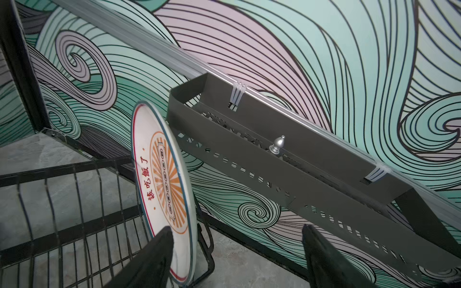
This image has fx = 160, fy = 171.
The small silver knob at pixel column 278, row 144 within 200 mm of the fingers' ends?
Options: No | Yes
Yes
Is the orange-sunburst plate at pixel column 162, row 179 at a distance of less than 300 mm from the tips of the gripper fingers?
Options: Yes | No
Yes
